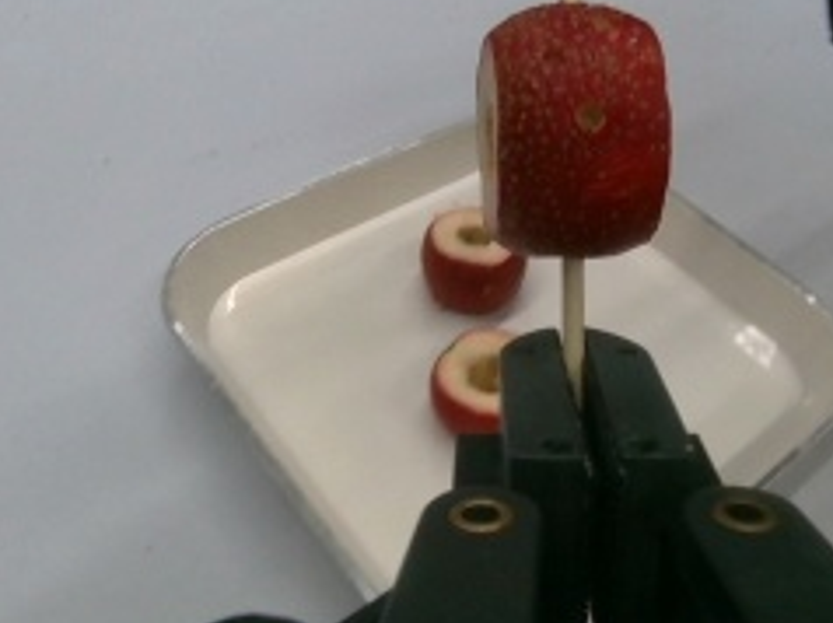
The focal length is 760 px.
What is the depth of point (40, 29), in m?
0.300
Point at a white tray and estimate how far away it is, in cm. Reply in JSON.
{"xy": [306, 320], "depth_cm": 21.8}
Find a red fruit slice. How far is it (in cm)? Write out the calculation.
Location: (575, 103)
Endpoints: (574, 5), (574, 253)
Size in pixels = 253 − 5 = 248 px
Physical size ≈ 2.5 cm
Distance = focal length × physical size / size in pixels = 760 × 2.5 / 248 = 7.7 cm
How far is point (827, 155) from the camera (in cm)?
30.0
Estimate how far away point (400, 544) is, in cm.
17.9
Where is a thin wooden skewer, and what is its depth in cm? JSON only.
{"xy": [575, 341], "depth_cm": 9.3}
